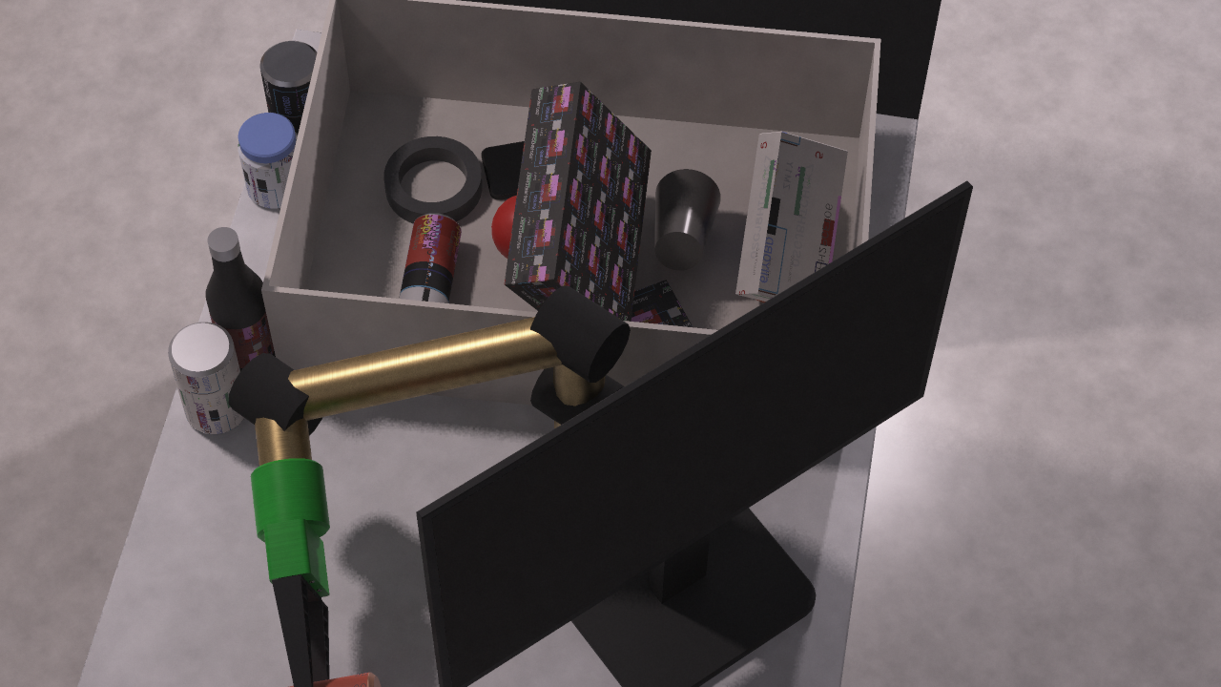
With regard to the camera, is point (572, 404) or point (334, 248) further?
point (334, 248)

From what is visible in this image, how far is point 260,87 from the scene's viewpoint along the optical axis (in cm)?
376.1

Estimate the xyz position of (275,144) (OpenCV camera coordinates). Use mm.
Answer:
(-363, -215, 2476)

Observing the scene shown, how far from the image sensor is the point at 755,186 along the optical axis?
238.6cm

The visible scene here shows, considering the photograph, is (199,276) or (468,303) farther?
(199,276)

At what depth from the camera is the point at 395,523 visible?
2.34m

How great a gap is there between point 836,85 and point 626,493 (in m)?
0.71

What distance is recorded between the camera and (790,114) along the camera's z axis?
258.4cm

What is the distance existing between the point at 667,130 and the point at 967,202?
670 mm

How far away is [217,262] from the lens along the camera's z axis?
88.86 inches

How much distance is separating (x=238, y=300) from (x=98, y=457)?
1.17 m

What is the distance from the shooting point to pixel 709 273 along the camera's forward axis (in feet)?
8.22

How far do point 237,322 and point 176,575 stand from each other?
0.26m

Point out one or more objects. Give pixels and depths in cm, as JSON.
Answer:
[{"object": "monitor", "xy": [688, 477], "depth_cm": 206.3}, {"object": "jar", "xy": [266, 156], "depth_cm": 246.9}]

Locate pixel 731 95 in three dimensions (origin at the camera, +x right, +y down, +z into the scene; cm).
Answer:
(13.6, -27.8, 256.9)

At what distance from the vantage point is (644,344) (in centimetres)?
229.2

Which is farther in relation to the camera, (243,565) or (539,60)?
(539,60)

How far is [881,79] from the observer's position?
294.7cm
